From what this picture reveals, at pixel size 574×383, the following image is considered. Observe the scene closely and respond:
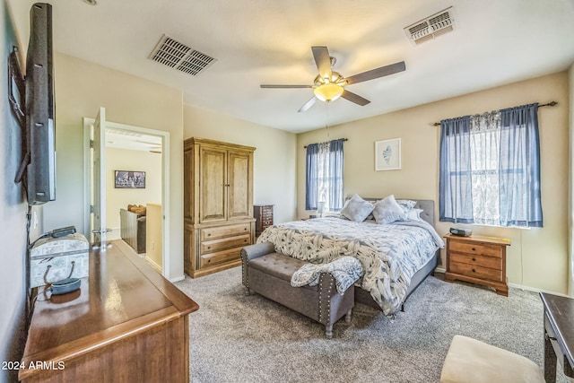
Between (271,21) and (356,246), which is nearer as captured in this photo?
(271,21)

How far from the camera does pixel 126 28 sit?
2203 mm

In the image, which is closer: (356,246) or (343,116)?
(356,246)

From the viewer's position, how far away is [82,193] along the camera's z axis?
272 centimetres

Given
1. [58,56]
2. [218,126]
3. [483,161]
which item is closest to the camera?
[58,56]

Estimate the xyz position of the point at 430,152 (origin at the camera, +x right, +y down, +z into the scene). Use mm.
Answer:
(2501, -686, 4059)

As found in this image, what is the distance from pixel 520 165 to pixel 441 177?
0.94 m

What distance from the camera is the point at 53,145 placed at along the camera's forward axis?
3.89 feet

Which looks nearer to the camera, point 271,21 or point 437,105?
point 271,21

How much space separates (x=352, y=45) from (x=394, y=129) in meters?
2.51

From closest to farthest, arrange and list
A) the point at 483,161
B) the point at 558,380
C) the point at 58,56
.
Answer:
1. the point at 558,380
2. the point at 58,56
3. the point at 483,161

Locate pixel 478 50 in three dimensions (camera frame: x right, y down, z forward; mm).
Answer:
(2067, -1520, 2521)

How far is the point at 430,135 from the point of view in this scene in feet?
13.4

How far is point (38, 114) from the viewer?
109cm

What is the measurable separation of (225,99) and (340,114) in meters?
2.25

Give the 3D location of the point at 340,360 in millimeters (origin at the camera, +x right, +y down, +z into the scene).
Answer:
(432, 1366, 1892)

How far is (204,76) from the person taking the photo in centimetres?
313

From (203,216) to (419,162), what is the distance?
3848 mm

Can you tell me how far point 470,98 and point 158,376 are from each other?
4875mm

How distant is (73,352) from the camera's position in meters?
0.77

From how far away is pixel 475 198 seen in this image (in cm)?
357

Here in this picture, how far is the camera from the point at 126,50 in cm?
255

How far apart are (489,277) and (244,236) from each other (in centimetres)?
369
